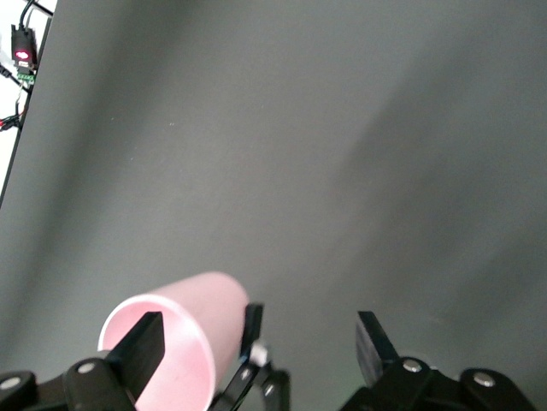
please estimate depth for the spot at <49, 368>
[A] 55.2 centimetres [B] 80.5 centimetres
B
Estimate the camera's range to the spot at <86, 354>.
[A] 154.2 centimetres [B] 77.1 centimetres
B
Is the spot at <171, 287> nearer than 10 centimetres to the camera or not?
[A] Yes [B] No
B
Please report the distance between the lens and the spot at <9, 253>.
[A] 152.5 centimetres [B] 70.6 centimetres [C] 15.1 centimetres [D] 32.7 centimetres
B
What's the depth of the spot at <479, 237> in this frame?
[A] 55.4 centimetres [B] 33.5 centimetres [C] 91.7 centimetres
A
What is the distance between the camera and the spot at <173, 145>?
[A] 89.2 centimetres [B] 57.9 centimetres
B
